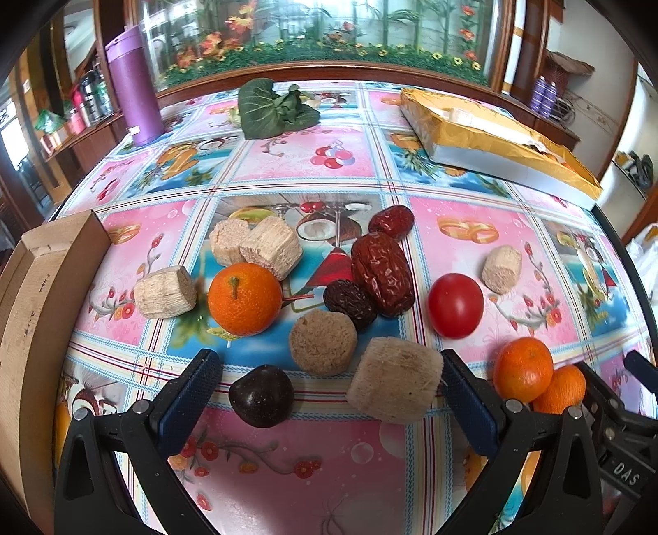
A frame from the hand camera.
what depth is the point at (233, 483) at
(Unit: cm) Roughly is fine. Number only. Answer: 8
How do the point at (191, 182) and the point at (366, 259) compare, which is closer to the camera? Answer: point at (366, 259)
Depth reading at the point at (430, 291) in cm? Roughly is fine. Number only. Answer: 12
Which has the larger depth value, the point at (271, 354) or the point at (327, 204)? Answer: point at (327, 204)
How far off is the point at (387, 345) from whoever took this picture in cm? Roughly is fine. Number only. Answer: 9
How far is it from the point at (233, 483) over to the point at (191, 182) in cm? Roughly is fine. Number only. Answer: 23
